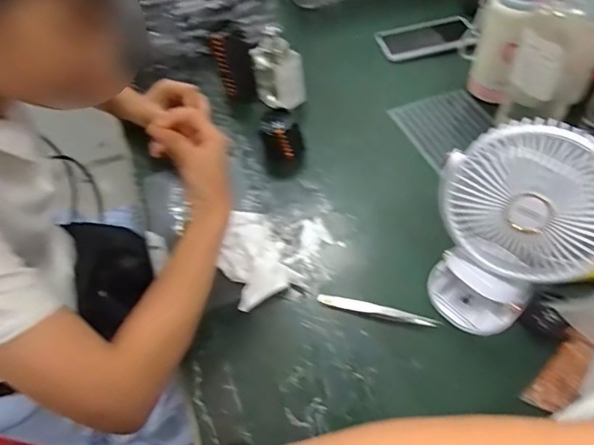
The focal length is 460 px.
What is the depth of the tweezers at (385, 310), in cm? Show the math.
Edge pixels: (316, 297), (438, 325)
Actual span parallel to the image plane ≈ 13.3 cm
Span in pixels = √((438 − 316)² + (325 − 297)²) = 125 px
Depth = focal length × actual span / span in pixels = 460 × 13.3 / 125 = 48.9 cm
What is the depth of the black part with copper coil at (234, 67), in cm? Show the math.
Edge pixels: (220, 31), (246, 103)
Actual span parallel to the image plane ≈ 11.6 cm
Span in pixels = √((246 − 220)² + (103 − 31)²) = 77 px
Depth = focal length × actual span / span in pixels = 460 × 11.6 / 77 = 69.3 cm
